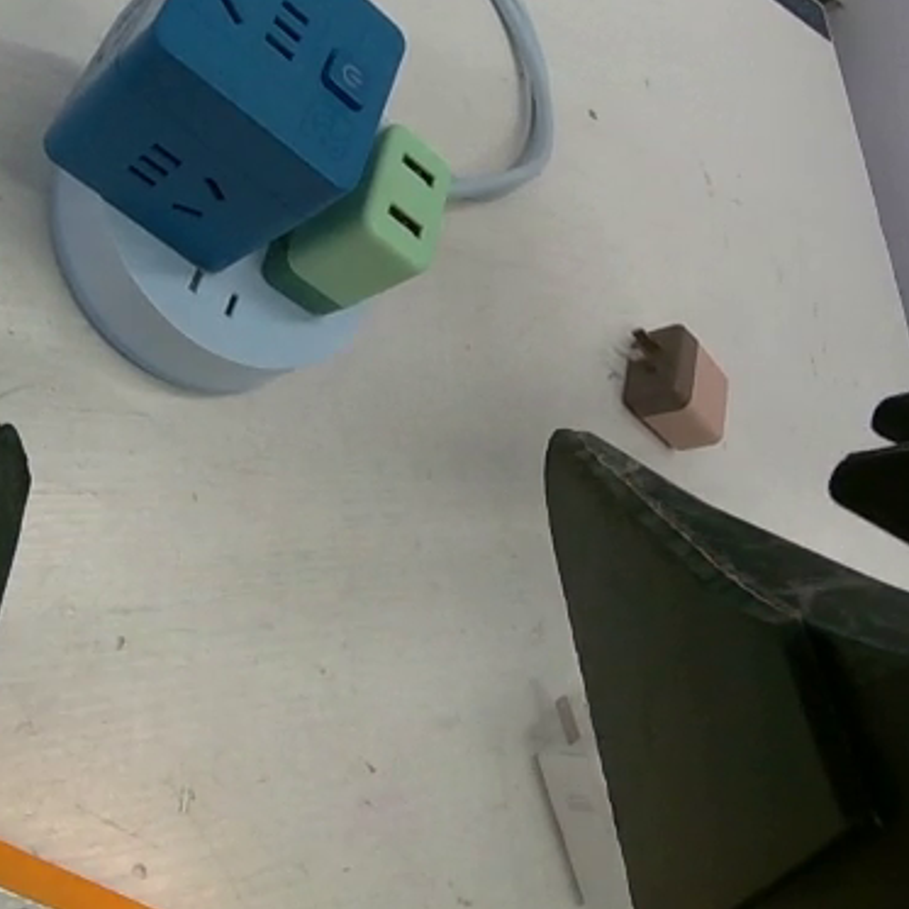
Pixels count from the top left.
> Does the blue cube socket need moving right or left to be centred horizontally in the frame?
right
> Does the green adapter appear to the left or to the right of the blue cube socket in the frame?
right
